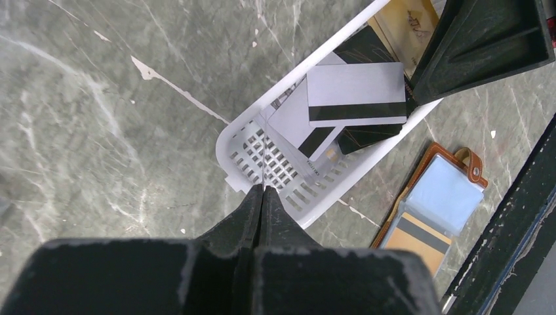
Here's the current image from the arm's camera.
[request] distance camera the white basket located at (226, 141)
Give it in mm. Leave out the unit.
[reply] 208
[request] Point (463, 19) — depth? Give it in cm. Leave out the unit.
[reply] 18.7
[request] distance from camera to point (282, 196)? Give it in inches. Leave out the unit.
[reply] 10.5
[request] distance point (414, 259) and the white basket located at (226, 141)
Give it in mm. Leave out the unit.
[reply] 185
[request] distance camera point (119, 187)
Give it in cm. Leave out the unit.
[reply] 22.9
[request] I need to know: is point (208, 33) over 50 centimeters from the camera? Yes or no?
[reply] no
